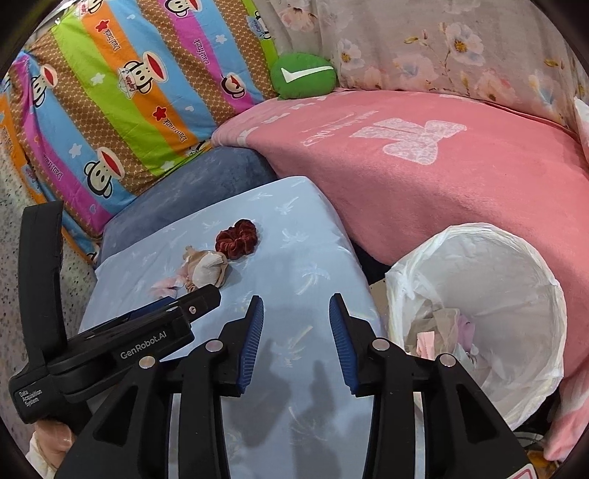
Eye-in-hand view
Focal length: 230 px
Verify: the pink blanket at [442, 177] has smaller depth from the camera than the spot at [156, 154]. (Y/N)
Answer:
Y
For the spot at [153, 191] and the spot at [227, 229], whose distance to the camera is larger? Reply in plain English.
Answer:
As for the spot at [153, 191] and the spot at [227, 229], the farther away is the spot at [153, 191].
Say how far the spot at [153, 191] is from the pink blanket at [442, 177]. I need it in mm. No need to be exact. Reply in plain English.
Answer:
The spot at [153, 191] and the pink blanket at [442, 177] are 1031 mm apart.
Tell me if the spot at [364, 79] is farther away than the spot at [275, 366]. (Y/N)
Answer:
Y
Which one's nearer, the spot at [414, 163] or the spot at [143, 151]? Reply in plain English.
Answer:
Of the spot at [414, 163] and the spot at [143, 151], the shallower in depth is the spot at [414, 163].
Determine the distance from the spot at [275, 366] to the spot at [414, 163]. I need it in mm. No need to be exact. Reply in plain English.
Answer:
In the real scene, the spot at [275, 366] and the spot at [414, 163] are separated by 365 mm, point to point.
